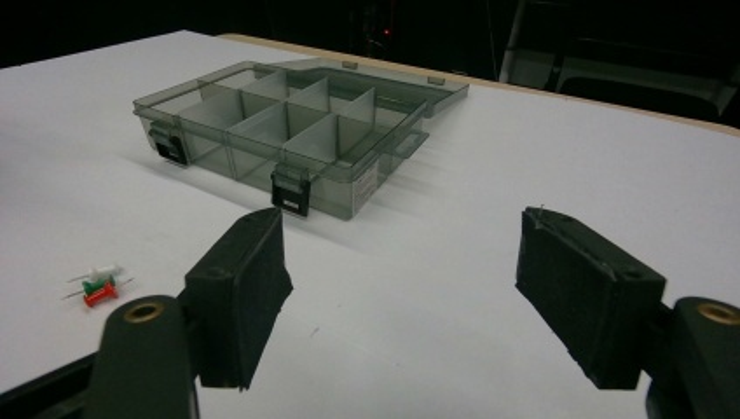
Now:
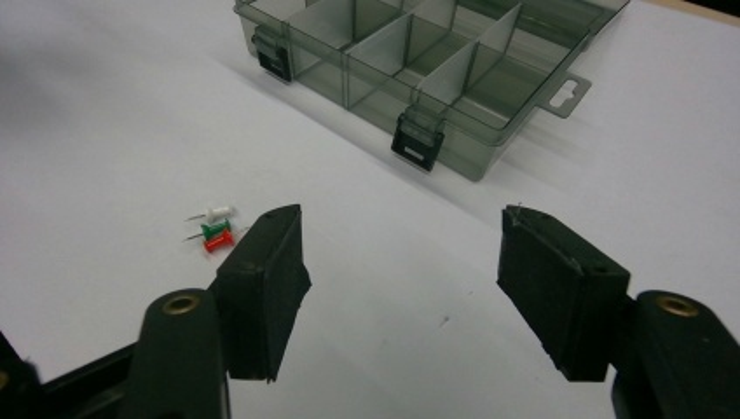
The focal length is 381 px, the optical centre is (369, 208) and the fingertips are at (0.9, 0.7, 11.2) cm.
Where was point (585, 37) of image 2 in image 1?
[422, 105]
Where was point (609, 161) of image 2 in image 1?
[461, 193]
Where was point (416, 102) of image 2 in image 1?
[284, 159]
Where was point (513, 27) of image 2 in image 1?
[374, 105]
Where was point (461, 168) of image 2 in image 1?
[334, 211]
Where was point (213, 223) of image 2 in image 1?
[96, 281]
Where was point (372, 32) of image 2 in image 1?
[251, 116]
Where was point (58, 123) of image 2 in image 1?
out of view
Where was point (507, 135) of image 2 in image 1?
[358, 173]
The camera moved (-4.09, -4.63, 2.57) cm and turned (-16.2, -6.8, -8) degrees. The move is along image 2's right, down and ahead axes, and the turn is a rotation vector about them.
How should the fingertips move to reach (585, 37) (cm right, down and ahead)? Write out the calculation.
Match in image 1: (422, 105)
Lens distortion: small
Corrected for the turn = (422, 105) rotated by (16.2, 6.8, 8) degrees = (504, -15)
Disparity in x = 504 − 585 = -81 px
Pixels from centre = 504 − 369 = 135 px
Depth = (focal length × move right − pixels from centre × move ahead) ÷ disparity = (381 × (-4.09) − 135 × 2.57) ÷ (-81) = (-1558.29 − 346.95) ÷ (-81) = -1905.24 ÷ (-81) = 23.5 cm
Right of the camera ≈ 13.4 cm
Down from the camera ≈ -10.7 cm
Offset = (right, down, depth) − fingertips = (13.4, -10.7, 23.5) − (0.9, 0.7, 11.2) = (12.5, -11.4, 12.3) cm
If I closed now, would that point be between the fingertips? no
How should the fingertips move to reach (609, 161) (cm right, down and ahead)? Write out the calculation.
Match in image 1: (461, 193)
Lens distortion: small
Corrected for the turn = (461, 193) rotated by (16.2, 6.8, 8) degrees = (526, 96)
Disparity in x = 526 − 609 = -83 px
Pixels from centre = 526 − 369 = 157 px
Depth = (focal length × move right − pixels from centre × move ahead) ÷ disparity = (381 × (-4.09) − 157 × 2.57) ÷ (-83) = (-1558.29 − 403.49) ÷ (-83) = -1961.78 ÷ (-83) = 23.6 cm
Right of the camera ≈ 15.1 cm
Down from the camera ≈ -3.0 cm
Offset = (right, down, depth) − fingertips = (15.1, -3.0, 23.6) − (0.9, 0.7, 11.2) = (14.2, -3.7, 12.4) cm
If I closed now, would that point be between the fingertips? no
